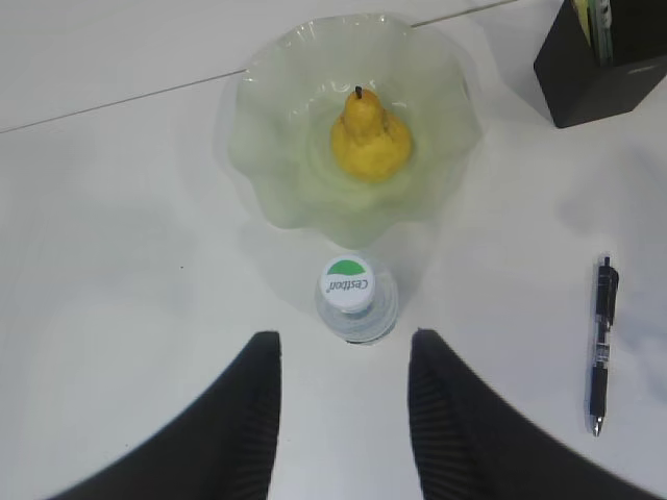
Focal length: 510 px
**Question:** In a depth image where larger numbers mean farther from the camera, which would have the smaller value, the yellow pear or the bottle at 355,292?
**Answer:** the bottle

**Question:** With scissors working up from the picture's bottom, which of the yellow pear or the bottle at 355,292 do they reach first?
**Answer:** the bottle

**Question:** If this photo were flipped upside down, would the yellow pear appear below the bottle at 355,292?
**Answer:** yes

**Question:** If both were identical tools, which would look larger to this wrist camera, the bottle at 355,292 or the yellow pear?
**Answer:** the bottle

